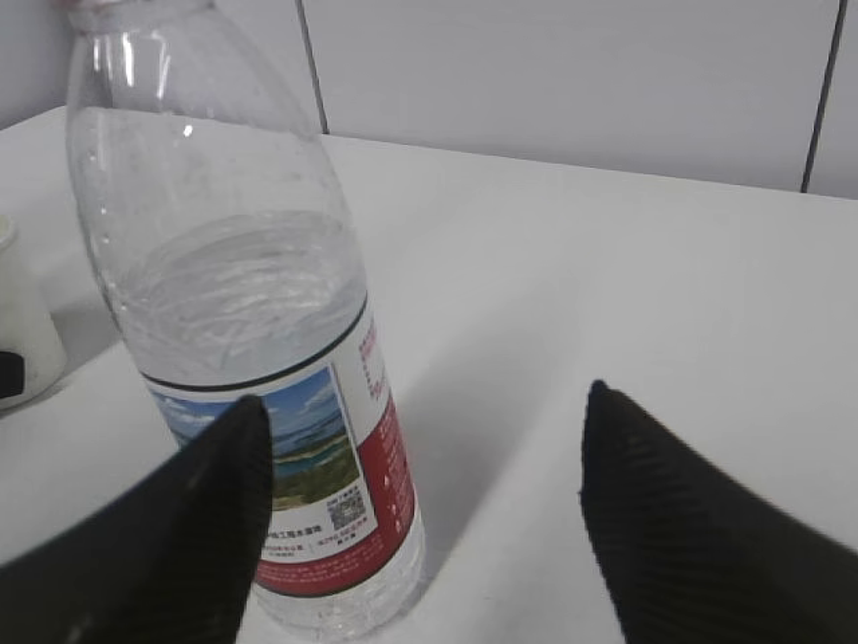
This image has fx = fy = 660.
L/R offset from the fingertips to the cup seen at (x=31, y=348) (cm; use signs: + is right) ... -21.1
forward gap from the fingertips along the gripper's pointing direction to the bottle seen at (x=282, y=322) (cm) ... 4.2
the bottle seen at (x=282, y=322) side relative to gripper (left/right) ... left
the bottle seen at (x=282, y=322) vertical misalignment, end effector frame (cm; positive means up) ... 0.3
